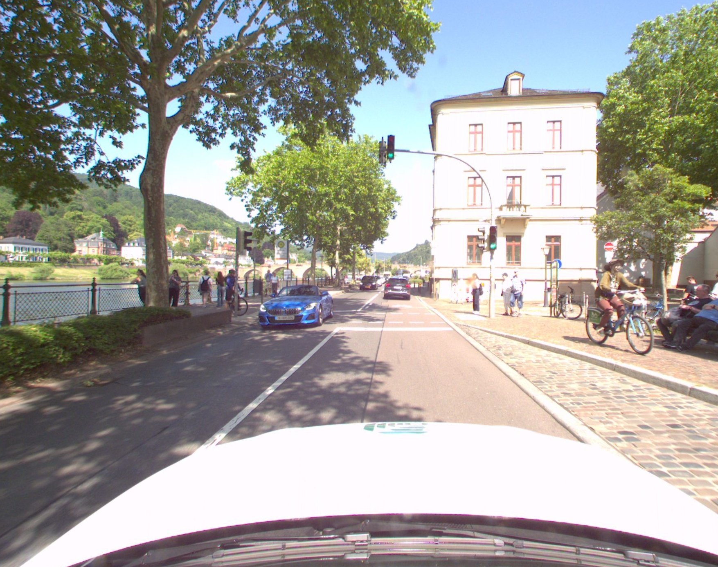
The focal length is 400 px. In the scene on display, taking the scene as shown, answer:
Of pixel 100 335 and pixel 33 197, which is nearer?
pixel 100 335

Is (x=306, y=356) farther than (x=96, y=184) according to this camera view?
No

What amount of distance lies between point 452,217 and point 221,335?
20541 millimetres

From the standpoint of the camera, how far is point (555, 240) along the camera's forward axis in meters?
26.4

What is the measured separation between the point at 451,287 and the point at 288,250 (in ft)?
38.6

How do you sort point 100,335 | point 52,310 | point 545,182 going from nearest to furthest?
1. point 100,335
2. point 52,310
3. point 545,182

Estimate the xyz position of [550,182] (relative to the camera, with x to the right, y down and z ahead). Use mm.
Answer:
(13385, -6923, 26286)

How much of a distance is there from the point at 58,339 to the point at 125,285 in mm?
8782

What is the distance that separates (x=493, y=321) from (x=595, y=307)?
4922 millimetres

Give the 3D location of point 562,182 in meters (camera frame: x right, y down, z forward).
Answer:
(14.11, -6.87, 26.05)

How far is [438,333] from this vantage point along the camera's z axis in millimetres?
10467

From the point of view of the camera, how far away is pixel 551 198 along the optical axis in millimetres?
26407

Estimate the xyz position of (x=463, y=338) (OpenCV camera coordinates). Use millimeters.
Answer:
(2557, 1314, 9450)

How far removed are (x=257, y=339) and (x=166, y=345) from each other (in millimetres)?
2002

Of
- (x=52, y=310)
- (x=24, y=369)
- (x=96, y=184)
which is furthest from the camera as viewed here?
(x=96, y=184)

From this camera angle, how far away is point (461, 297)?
77.8 feet

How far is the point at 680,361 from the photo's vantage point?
19.3 ft

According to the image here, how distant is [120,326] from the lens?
27.1ft

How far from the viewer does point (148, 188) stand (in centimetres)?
1075

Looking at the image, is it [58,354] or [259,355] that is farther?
[259,355]

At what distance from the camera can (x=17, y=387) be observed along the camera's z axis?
614 centimetres

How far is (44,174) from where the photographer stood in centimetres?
1178

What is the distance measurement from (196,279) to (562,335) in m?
14.9
